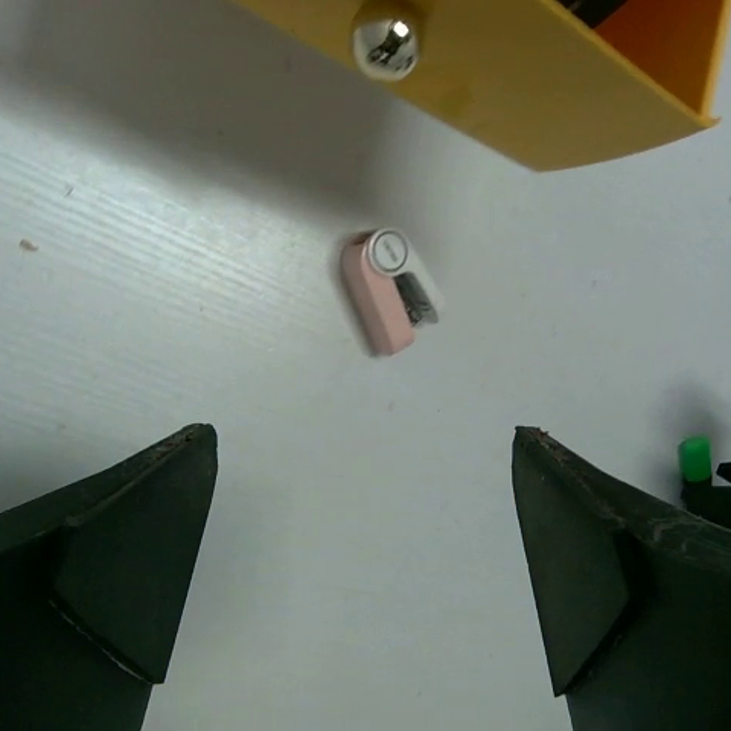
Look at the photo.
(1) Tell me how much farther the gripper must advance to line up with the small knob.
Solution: 103 mm
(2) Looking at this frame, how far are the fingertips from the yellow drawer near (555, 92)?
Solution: 135 mm
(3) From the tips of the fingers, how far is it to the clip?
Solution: 180 mm
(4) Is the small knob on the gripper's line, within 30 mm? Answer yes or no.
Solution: no
